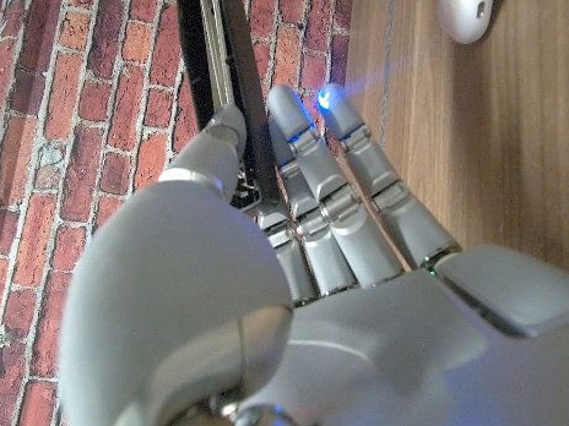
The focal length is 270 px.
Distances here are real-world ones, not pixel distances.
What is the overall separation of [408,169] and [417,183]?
2.4 centimetres

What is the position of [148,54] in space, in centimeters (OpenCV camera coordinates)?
(-30.5, -32.9, 63.1)

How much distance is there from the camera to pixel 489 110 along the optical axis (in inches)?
7.00

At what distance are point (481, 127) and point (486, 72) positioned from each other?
0.036m

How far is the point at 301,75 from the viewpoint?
2.127 ft

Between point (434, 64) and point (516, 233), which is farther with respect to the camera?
point (434, 64)

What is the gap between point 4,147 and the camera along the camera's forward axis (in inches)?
22.97

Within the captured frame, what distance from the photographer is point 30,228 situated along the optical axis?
57.0cm

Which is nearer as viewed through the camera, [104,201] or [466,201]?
[466,201]

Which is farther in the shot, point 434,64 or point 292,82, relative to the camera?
point 292,82

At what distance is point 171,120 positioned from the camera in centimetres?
61.5

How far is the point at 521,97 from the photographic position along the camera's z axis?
154mm

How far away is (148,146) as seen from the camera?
60.5 cm

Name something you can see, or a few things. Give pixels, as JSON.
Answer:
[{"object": "stapler", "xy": [226, 65]}]

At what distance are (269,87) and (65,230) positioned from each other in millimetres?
517

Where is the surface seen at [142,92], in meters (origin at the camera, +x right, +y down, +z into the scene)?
(-0.313, -0.246, 0.619)

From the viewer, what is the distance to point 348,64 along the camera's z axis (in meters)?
0.627

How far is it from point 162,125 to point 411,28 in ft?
1.674
